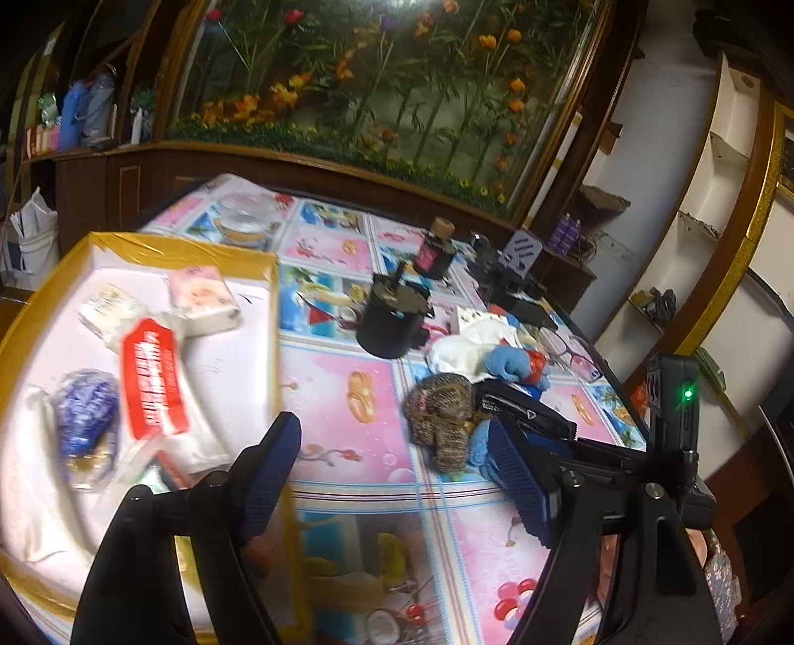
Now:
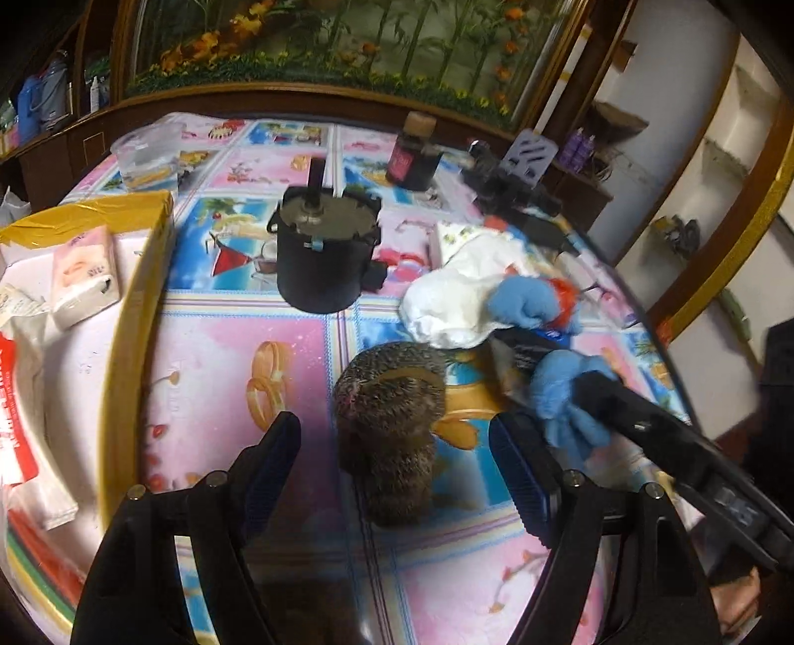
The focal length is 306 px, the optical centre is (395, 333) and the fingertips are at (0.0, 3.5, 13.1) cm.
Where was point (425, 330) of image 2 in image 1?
[441, 369]
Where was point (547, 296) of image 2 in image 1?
[523, 360]
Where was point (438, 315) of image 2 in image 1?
[450, 362]
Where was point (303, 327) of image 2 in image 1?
[378, 365]
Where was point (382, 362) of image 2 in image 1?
[438, 381]
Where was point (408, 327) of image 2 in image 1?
[431, 368]
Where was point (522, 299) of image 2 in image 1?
[505, 360]
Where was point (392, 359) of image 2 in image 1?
[444, 379]
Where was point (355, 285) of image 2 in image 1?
[409, 343]
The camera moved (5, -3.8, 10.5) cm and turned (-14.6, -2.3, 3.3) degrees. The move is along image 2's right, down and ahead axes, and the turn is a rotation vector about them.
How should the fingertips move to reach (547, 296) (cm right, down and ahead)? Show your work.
Same point in image 1: (523, 360)
Lens distortion: too large to triangulate
Estimated depth ≈ 17.2 cm
Right of the camera ≈ 9.4 cm
Down from the camera ≈ -2.3 cm
From the fingertips = (right, down, depth) − fingertips = (9.4, -2.3, 17.2) − (0.0, 3.5, 13.1) = (9.4, -5.8, 4.1) cm
Would the fingertips close on that exact spot? no
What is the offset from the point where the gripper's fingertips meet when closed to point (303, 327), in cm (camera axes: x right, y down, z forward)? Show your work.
Same point in image 1: (378, 365)
Lens distortion: small
Without the rotation = (378, 365) rotated by (14.6, 2.3, -3.3) degrees = (390, 287)
Shift in x = 390 − 303 = 87 px
Pixels from centre = 390 − 395 = -5 px
Depth = (focal length × move right − pixels from centre × move ahead) / shift = (306 × 5 − (-5) × 10.5) / 87 = (1530 − (-52.5)) / 87 = 1582.5 / 87 = 18.2 cm
Right of the camera = (x − centre x) × depth / focal length = (303 − 395) × 18.2 / 306 = -5.5 cm
Down from the camera = (y − centre y) × depth / focal length = (327 − 333) × 18.2 / 306 = -0.4 cm
From the fingertips = (right, down, depth) − fingertips = (-5.5, -0.4, 18.2) − (0.0, 3.5, 13.1) = (-5.5, -3.9, 5.1) cm
Would the fingertips close on that exact spot? no
